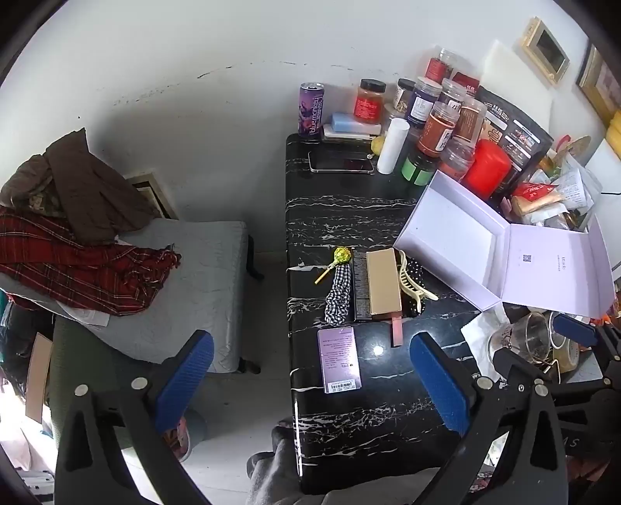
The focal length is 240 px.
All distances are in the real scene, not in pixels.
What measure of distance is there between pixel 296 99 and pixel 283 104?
0.116 ft

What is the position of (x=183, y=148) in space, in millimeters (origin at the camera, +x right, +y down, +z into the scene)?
(-362, -330, 560)

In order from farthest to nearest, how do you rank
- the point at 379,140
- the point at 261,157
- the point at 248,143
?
the point at 261,157, the point at 248,143, the point at 379,140

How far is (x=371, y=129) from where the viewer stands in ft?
1.63

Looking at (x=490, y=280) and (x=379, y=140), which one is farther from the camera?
(x=379, y=140)

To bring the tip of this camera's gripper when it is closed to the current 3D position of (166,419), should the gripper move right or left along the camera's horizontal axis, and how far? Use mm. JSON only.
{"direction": "left", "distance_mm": 52}

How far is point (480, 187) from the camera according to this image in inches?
17.40

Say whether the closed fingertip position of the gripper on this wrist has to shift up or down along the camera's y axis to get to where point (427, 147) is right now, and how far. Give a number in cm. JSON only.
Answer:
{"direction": "up", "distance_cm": 27.8}

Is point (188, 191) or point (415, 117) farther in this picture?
point (188, 191)

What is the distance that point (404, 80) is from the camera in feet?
1.35

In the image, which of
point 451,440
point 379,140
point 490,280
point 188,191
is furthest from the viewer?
point 188,191

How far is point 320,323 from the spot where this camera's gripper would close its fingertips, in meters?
0.22

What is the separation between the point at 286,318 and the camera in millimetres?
1088

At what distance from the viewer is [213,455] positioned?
0.74m

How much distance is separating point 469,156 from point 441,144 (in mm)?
81

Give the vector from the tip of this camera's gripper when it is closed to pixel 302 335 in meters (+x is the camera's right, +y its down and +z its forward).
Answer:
(-0.010, 0.070, 0.201)

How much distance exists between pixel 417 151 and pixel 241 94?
0.43m

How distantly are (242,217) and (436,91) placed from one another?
74.9cm

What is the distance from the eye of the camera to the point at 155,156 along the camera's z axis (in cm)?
56.0

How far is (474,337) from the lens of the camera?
33.5 cm

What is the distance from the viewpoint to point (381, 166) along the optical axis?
0.49 m

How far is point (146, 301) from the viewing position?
1.910 ft

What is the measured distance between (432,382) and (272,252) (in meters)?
1.03

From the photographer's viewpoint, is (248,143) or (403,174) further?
(248,143)

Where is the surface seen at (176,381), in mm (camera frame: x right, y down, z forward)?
(-53, 47, 75)

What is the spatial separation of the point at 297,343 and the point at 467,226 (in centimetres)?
43.4

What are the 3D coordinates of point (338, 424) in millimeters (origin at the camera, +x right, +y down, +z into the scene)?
(40, 223, 274)
